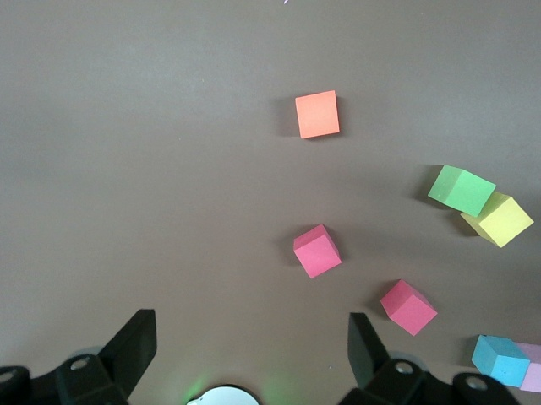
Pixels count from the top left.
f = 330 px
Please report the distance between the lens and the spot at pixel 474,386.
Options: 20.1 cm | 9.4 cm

9.4 cm

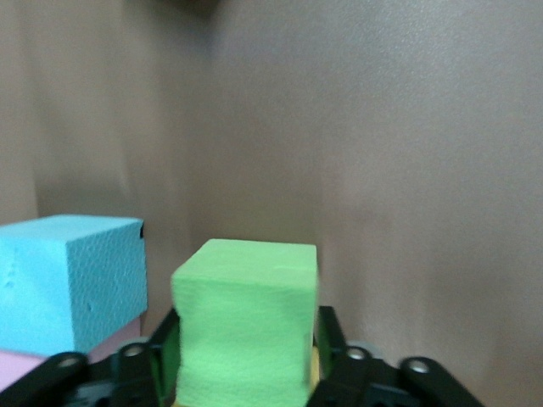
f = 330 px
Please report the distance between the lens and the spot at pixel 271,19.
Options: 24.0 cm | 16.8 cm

16.8 cm

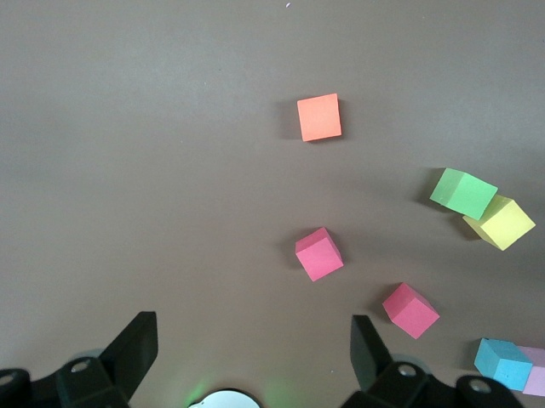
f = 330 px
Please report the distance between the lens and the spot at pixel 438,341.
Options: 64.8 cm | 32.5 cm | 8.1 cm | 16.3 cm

64.8 cm

